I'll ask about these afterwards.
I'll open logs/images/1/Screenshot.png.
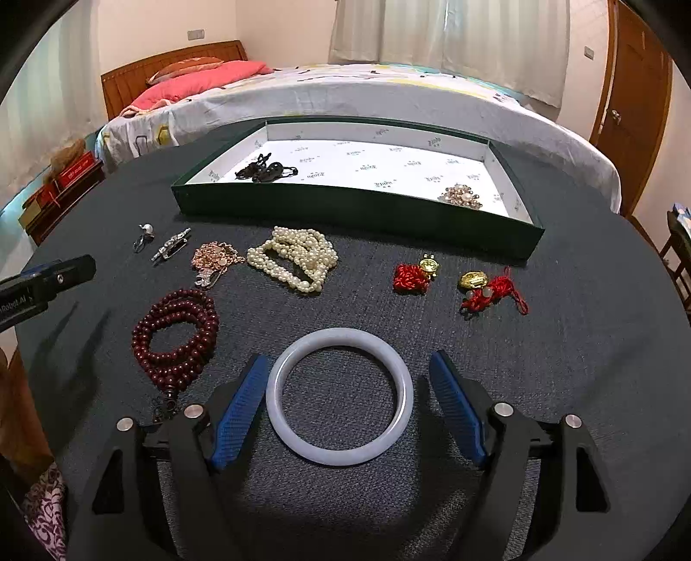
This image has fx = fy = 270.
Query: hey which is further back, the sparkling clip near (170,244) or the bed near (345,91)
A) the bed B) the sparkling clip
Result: A) the bed
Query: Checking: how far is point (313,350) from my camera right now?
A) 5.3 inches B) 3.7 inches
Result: A) 5.3 inches
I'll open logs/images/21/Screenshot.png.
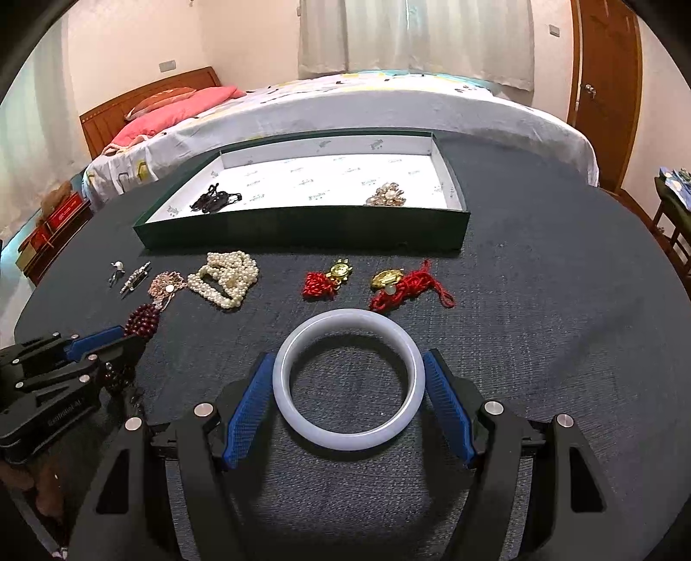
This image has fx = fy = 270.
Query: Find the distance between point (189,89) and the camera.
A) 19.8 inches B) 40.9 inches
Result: B) 40.9 inches
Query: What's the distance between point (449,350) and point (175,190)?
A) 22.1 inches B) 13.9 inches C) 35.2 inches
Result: B) 13.9 inches
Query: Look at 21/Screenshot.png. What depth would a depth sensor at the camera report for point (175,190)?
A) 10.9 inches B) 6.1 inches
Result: A) 10.9 inches
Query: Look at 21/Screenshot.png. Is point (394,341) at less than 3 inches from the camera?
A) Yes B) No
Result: B) No
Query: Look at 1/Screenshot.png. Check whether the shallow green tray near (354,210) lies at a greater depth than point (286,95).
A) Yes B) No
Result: B) No
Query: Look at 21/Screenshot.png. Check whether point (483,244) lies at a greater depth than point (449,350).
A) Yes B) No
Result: A) Yes
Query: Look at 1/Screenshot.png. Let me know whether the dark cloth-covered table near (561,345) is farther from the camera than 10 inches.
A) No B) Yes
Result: A) No
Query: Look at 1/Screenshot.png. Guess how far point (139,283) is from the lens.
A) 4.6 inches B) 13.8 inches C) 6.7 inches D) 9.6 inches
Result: C) 6.7 inches
